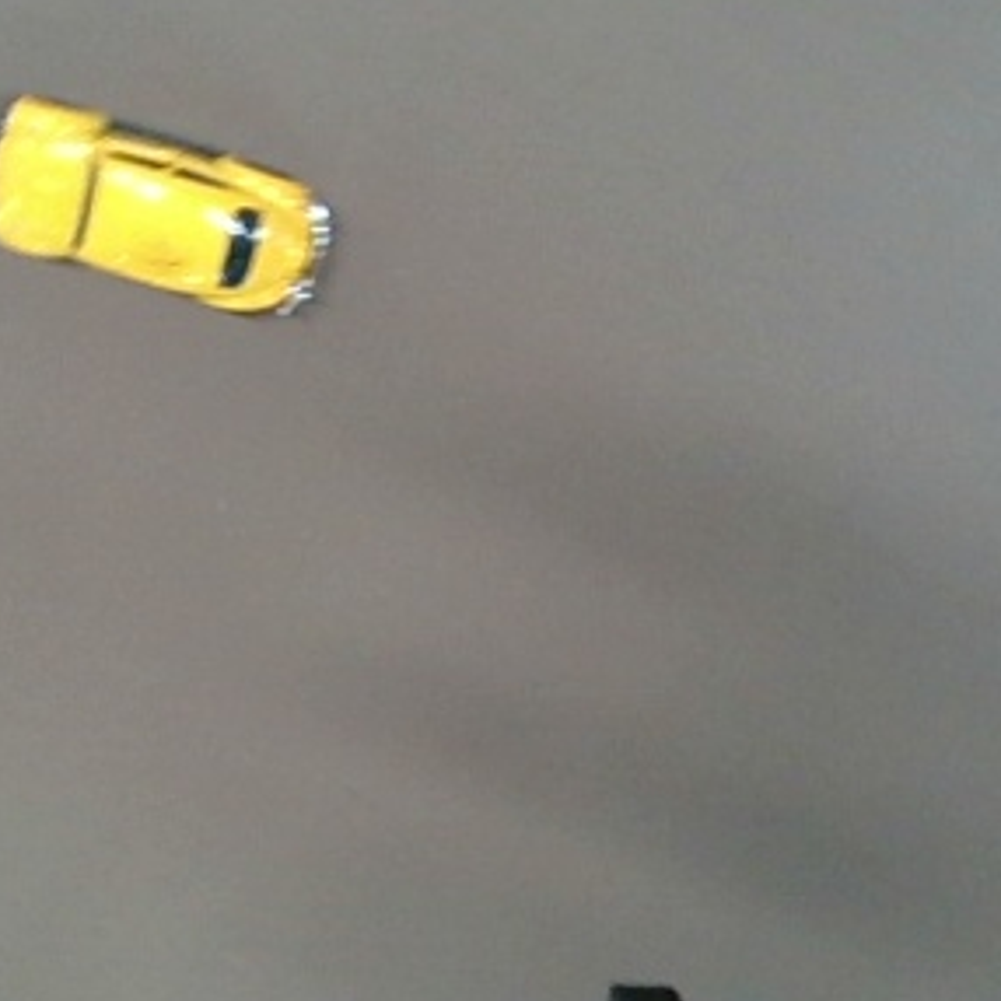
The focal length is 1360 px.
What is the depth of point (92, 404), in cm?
47.1
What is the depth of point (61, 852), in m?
0.534
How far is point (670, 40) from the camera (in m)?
0.414
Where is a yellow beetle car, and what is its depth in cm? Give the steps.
Pixel: (148, 208)
Endpoints: (137, 282), (178, 140)
Span in the image = √((178 - 137)² + (282 - 140)²) = 148 px
Real span ≈ 4.7 cm
Depth = focal length × real span / span in the image = 1360 × 4.7 / 148 = 43.2 cm
